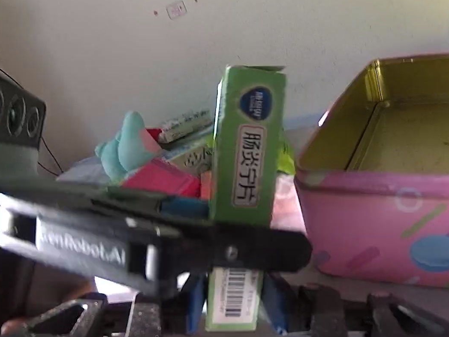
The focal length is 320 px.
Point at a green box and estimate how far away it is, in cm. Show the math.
Location: (251, 94)
Edges: (240, 222), (253, 67)
Size in pixels = √((253 - 240)² + (222 - 67)²) = 156 px
Real size ≈ 5.2 cm
Distance from the camera = focal length × real size / size in pixels = 320 × 5.2 / 156 = 10.7 cm
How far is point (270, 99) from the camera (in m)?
0.10
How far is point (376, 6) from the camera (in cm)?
32.0
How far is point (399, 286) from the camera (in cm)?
15.9
